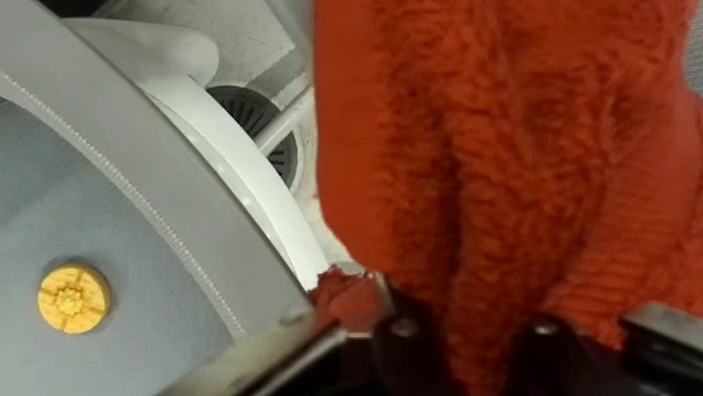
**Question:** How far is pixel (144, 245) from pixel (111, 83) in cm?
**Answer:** 48.6

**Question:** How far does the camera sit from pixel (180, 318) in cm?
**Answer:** 72.6

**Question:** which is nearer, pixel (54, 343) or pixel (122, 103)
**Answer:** pixel (122, 103)

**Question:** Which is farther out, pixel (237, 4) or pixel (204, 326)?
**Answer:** pixel (237, 4)

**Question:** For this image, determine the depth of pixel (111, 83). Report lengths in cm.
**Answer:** 25.7

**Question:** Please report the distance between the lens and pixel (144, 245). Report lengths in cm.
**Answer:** 71.8

